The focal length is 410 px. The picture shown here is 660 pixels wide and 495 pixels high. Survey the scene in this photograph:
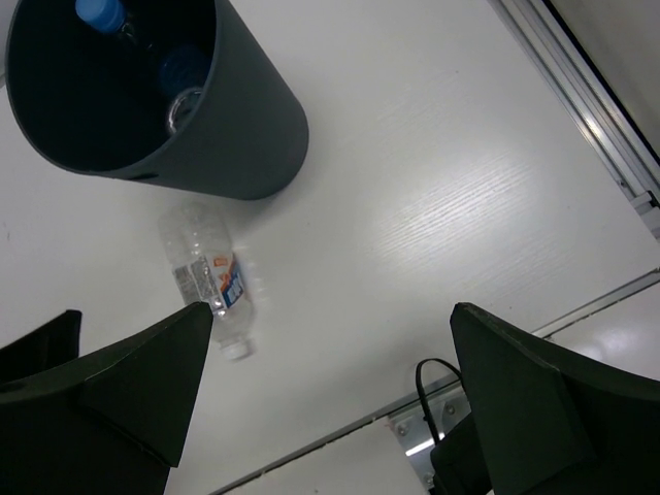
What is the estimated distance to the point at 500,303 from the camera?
0.45 metres

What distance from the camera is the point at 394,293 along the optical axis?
477mm

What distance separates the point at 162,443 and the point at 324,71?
1.592 ft

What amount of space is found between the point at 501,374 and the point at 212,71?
0.26m

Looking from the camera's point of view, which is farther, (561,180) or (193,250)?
(193,250)

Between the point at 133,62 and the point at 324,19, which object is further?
the point at 324,19

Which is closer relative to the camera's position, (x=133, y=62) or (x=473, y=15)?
(x=133, y=62)

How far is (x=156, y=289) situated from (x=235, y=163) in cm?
27.7

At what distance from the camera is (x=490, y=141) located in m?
0.45

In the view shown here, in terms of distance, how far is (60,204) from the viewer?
1.976 ft

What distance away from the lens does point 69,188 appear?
59.9cm

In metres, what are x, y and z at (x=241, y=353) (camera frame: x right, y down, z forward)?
(-0.117, 0.123, 0.496)

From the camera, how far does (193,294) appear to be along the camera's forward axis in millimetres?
475

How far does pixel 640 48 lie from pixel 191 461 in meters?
0.71

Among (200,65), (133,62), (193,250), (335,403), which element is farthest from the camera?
(193,250)

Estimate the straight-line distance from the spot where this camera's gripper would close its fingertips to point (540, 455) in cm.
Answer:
8.1

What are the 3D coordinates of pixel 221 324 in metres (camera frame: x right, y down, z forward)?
(-0.137, 0.085, 0.477)

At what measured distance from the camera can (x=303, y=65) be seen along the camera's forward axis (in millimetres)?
511

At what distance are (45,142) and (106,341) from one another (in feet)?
1.15

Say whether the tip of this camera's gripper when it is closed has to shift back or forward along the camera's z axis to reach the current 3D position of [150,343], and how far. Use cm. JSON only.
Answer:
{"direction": "back", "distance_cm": 4.7}

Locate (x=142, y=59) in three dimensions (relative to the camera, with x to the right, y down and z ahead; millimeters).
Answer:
(-201, -200, 415)

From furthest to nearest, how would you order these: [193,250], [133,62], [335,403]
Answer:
1. [193,250]
2. [335,403]
3. [133,62]

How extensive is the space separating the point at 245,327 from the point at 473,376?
0.42m

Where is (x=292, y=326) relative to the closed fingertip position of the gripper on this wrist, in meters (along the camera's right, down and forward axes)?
(-0.053, 0.071, 0.358)

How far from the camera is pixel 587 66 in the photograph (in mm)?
449

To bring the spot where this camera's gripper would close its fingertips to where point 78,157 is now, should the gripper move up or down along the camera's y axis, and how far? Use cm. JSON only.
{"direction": "up", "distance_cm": 10.0}

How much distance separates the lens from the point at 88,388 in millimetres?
76
